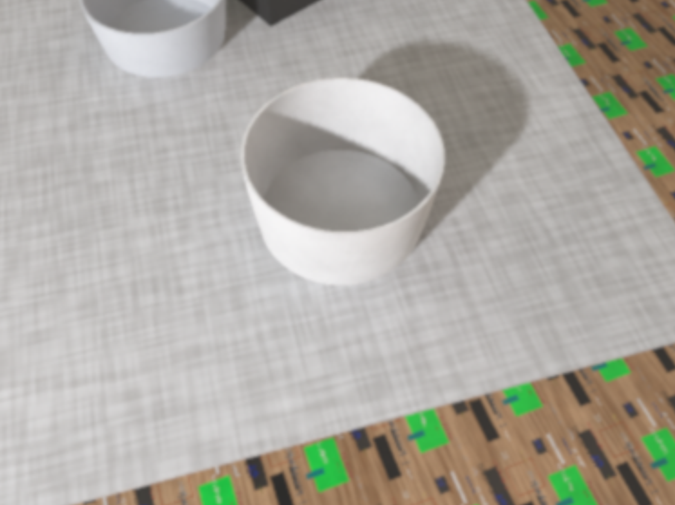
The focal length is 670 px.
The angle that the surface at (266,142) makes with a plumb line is 5°.
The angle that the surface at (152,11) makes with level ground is 0°.
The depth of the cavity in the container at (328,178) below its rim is 48 millimeters.
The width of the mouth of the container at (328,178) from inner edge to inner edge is 90 millimeters.
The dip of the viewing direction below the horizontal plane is 58°.
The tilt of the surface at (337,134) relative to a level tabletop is 84°.
